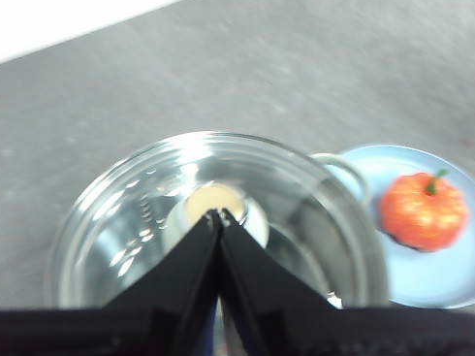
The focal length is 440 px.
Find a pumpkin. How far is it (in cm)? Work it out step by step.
Pixel: (424, 210)
Edge pixels: (403, 244), (444, 178)
Apparent size = sqrt((444 - 403)^2 + (244 - 178)^2) = 78 px
Actual size: about 8.1 cm
Distance = focal length * actual size / apparent size = 440 * 8.1 / 78 = 45.7 cm
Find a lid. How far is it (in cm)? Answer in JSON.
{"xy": [143, 211], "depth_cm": 39.4}
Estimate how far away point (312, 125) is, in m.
0.59
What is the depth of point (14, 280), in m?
0.46
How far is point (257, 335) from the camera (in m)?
0.07
